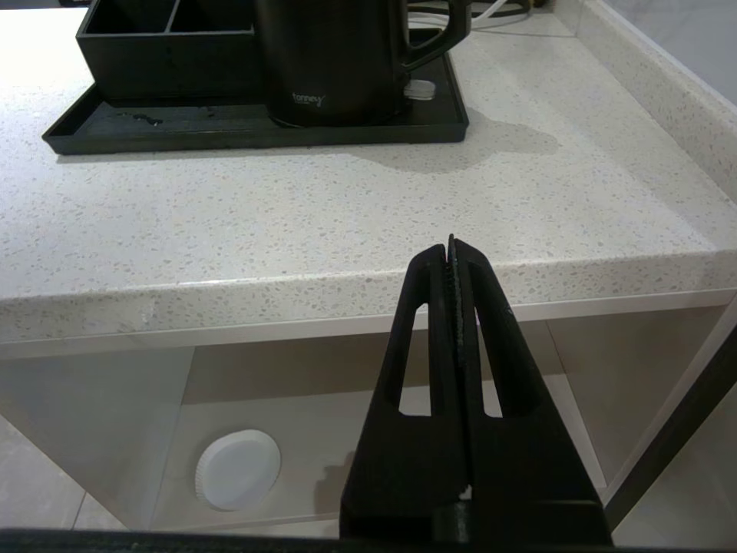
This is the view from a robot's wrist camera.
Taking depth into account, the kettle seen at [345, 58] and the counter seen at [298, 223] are 15 centimetres apart.
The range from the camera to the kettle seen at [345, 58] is 39 centimetres.
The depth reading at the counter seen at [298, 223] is 34 centimetres.
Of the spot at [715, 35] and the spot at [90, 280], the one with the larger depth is the spot at [715, 35].
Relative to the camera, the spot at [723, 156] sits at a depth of 35 centimetres.
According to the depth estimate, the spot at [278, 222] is 34 centimetres from the camera.
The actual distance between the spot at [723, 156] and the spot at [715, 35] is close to 11 centimetres.
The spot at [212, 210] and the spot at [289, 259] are 8 centimetres apart.
